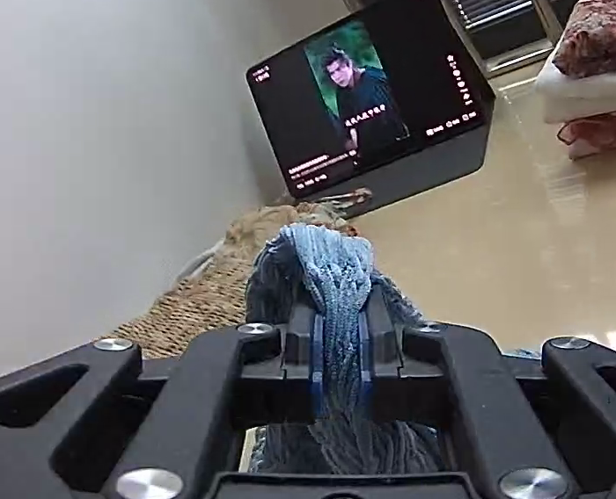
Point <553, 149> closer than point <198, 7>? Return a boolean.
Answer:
True
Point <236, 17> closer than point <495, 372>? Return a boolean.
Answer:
False
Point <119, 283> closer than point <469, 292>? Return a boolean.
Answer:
False
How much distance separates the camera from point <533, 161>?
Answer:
Approximately 59.2cm.
